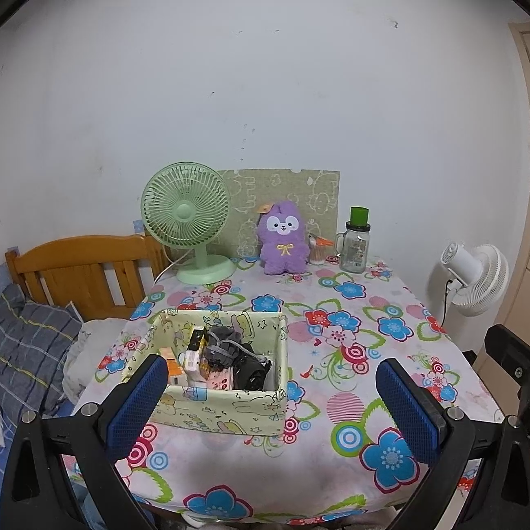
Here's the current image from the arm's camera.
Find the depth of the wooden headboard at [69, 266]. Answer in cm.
Roughly 76.3 centimeters from the viewpoint.

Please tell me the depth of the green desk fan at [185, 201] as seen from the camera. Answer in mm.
Somewhere near 514 millimeters.

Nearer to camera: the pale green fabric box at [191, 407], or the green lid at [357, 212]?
The pale green fabric box is the nearer one.

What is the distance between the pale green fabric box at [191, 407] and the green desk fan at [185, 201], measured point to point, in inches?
Around 16.8 inches.

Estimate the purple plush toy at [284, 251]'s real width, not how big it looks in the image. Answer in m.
About 0.124 meters, judging by the image.

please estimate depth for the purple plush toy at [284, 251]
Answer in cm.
About 67.9 centimeters from the camera.

